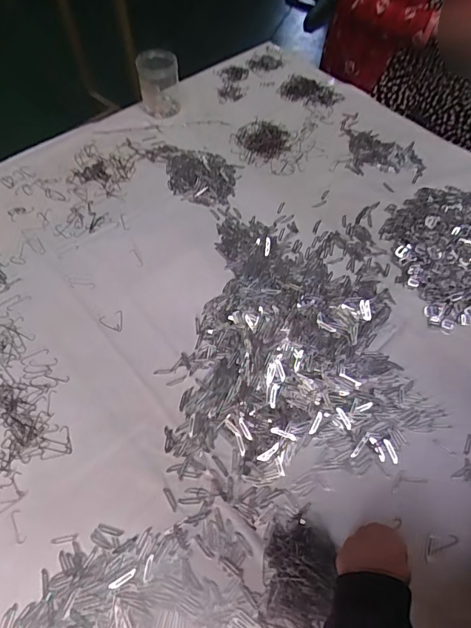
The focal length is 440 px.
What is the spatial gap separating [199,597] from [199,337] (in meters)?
0.354

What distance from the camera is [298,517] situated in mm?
575

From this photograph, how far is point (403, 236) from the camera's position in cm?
80.2

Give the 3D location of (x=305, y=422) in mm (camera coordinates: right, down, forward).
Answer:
(100, 155, 633)

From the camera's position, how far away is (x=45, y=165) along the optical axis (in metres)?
0.936

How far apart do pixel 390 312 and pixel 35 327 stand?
23.03 inches

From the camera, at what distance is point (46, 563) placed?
1.800 feet

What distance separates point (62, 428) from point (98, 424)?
2.00 inches

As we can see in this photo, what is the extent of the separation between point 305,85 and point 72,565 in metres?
1.077

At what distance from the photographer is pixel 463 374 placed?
678 mm

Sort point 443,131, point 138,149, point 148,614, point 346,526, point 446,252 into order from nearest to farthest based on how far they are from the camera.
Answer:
point 148,614
point 346,526
point 446,252
point 138,149
point 443,131

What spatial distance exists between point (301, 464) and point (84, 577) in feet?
0.995

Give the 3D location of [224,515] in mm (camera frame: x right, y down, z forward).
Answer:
(-14, 260, 572)

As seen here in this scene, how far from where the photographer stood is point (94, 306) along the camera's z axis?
74.6 centimetres

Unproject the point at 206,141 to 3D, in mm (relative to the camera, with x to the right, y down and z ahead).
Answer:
(-63, -371, 958)

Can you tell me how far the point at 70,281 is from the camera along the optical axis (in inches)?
30.53

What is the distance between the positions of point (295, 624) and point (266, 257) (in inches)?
21.39

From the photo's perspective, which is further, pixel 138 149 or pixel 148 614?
pixel 138 149

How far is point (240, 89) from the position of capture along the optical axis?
42.55 inches

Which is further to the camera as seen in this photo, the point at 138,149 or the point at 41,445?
the point at 138,149

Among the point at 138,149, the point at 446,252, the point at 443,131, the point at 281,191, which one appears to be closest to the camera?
the point at 446,252

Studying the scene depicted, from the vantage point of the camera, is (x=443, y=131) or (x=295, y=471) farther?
(x=443, y=131)

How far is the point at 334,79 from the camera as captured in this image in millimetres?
1114
